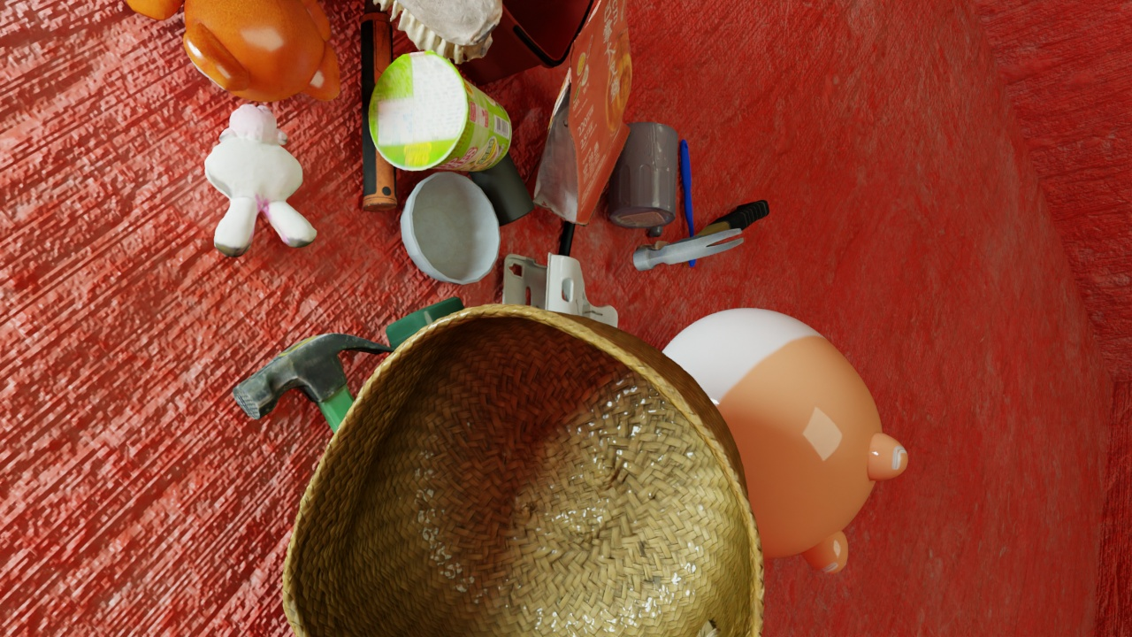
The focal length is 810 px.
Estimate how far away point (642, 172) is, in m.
0.941
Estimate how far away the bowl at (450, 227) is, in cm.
76.3
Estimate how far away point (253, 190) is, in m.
0.619
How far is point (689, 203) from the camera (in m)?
1.078
